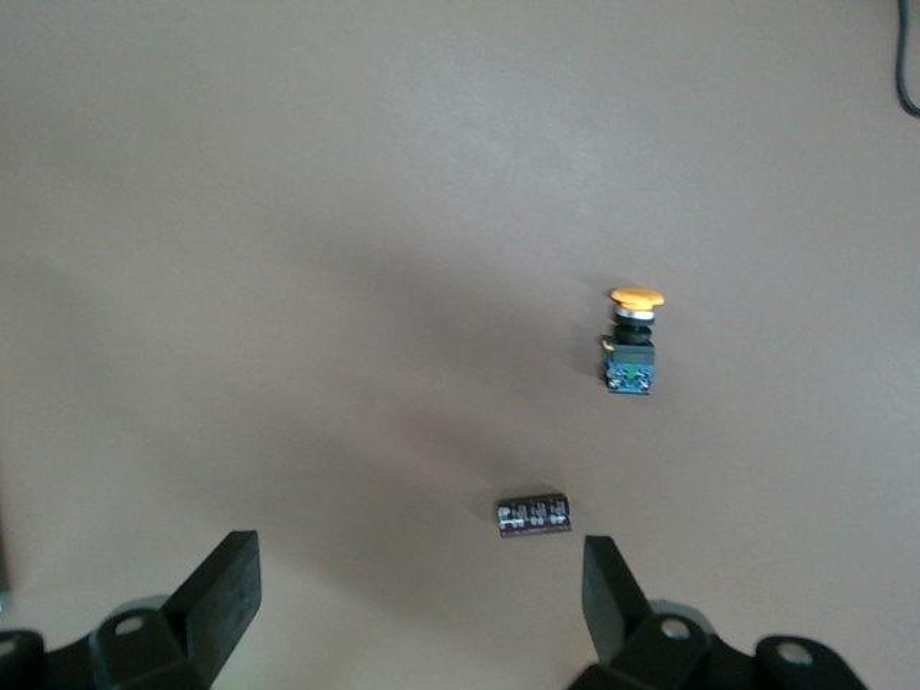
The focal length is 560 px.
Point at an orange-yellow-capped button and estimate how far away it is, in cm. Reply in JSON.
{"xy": [630, 298], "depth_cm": 42.0}
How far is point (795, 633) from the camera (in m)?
0.502
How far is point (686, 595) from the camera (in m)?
0.503
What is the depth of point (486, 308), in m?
0.459
